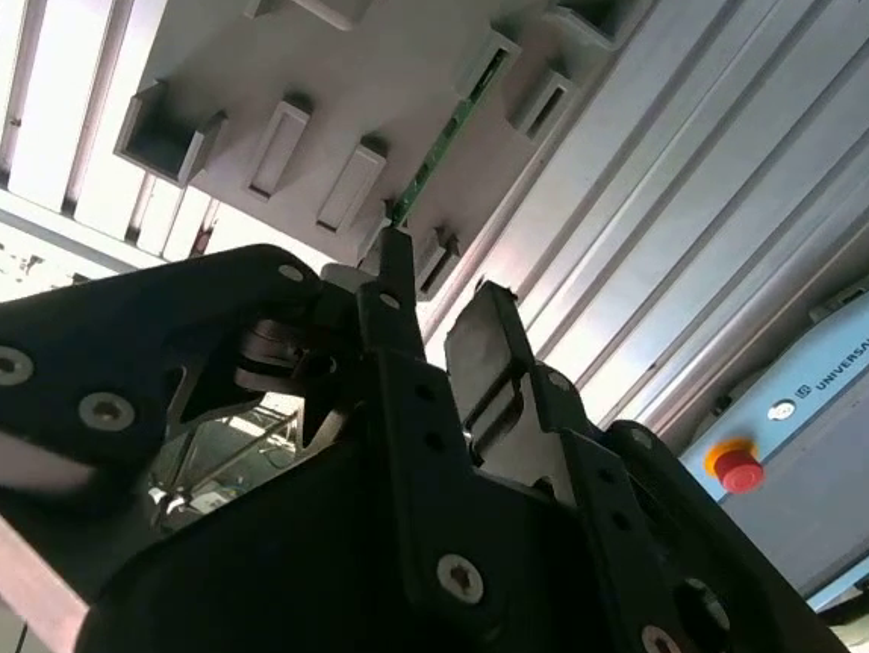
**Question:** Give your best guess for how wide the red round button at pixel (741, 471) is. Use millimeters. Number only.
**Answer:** 27

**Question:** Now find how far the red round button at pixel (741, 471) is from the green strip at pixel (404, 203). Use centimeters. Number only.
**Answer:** 28.7

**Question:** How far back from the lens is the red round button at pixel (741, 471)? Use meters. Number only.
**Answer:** 0.399

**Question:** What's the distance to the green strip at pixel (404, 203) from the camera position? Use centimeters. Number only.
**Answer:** 34.5

